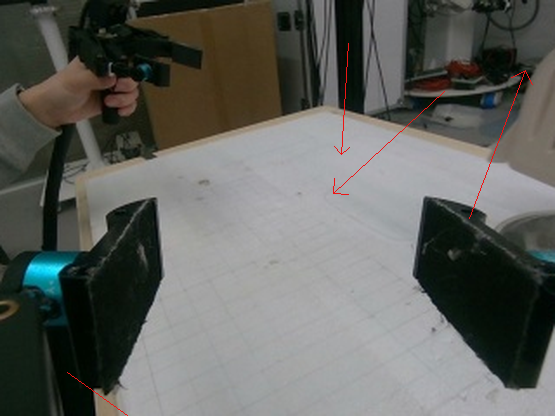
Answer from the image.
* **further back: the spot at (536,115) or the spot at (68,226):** spot at (68,226)
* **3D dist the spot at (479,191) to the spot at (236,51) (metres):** 1.74
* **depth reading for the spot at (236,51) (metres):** 1.93
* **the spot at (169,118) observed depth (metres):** 1.94
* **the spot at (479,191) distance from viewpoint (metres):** 0.45
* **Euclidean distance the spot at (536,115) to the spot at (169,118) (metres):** 1.87
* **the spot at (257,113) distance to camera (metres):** 2.12
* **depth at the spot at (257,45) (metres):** 1.97
